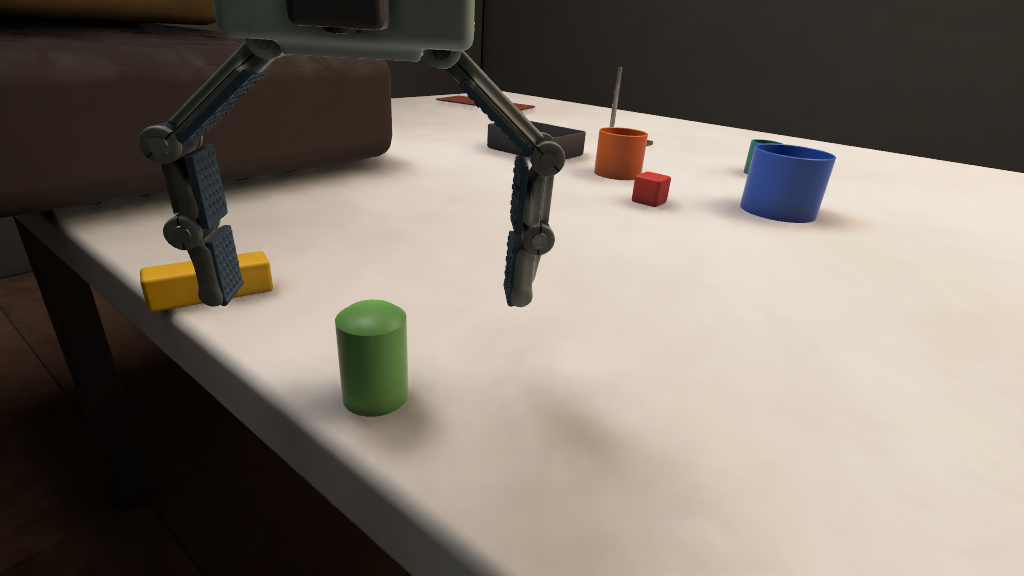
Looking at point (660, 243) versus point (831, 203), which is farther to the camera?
point (831, 203)

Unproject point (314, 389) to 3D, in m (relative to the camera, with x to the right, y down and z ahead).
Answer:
(-0.111, 0.057, 0.301)

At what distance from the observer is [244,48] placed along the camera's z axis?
221 millimetres

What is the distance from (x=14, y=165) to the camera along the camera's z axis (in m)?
0.447

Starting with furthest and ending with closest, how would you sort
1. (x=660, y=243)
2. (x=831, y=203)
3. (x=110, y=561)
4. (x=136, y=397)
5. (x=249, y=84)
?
(x=136, y=397) → (x=110, y=561) → (x=831, y=203) → (x=660, y=243) → (x=249, y=84)

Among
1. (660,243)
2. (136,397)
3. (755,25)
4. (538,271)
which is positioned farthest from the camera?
(755,25)

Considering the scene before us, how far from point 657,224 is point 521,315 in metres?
0.277

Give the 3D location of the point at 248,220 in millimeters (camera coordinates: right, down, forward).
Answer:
(-263, -67, 534)

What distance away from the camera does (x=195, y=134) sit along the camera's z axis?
230 mm

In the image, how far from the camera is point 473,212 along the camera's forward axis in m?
0.600

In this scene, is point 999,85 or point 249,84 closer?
point 249,84

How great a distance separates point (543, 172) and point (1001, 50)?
8.838ft

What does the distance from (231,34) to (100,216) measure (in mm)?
436

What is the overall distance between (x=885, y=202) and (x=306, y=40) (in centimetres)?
81.8

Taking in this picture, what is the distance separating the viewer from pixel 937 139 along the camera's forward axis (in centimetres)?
222.3

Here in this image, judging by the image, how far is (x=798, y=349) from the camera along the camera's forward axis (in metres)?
0.374

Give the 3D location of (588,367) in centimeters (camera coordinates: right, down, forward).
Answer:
(4.8, 5.0, 33.8)

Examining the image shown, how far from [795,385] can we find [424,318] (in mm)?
247

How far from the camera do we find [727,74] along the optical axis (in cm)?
264.7

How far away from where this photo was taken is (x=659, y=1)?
274.1 centimetres

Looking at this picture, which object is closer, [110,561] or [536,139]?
[536,139]

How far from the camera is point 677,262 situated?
1.656 ft

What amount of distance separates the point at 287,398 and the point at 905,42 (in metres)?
2.784
